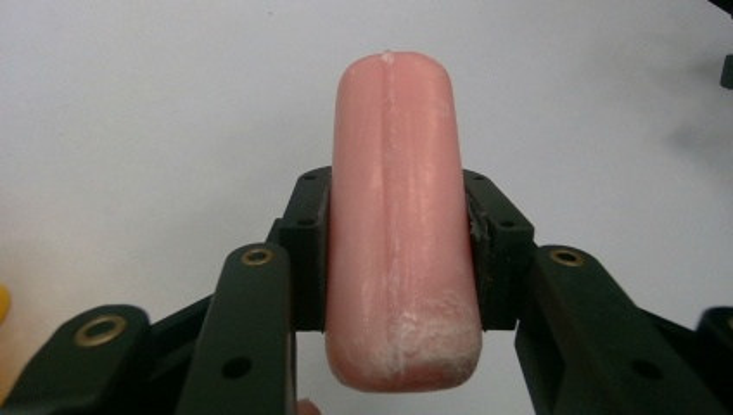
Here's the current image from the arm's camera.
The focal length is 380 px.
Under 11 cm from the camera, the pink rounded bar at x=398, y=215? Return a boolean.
true
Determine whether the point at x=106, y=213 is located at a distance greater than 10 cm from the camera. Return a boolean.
true
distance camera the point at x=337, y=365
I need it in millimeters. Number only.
77
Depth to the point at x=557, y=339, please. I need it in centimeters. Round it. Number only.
6
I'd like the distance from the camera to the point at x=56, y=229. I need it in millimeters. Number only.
199
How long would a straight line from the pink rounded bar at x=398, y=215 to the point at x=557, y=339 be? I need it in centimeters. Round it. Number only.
4
